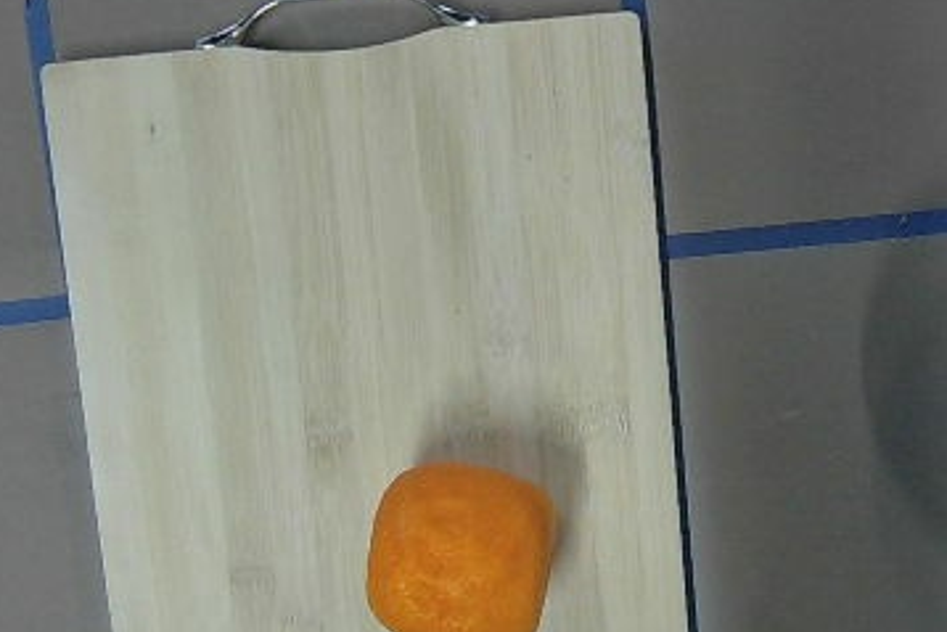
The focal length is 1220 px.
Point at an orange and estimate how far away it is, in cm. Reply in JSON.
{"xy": [464, 535], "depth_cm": 46.6}
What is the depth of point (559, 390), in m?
0.515
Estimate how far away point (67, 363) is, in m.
0.527
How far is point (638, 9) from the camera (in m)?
0.498
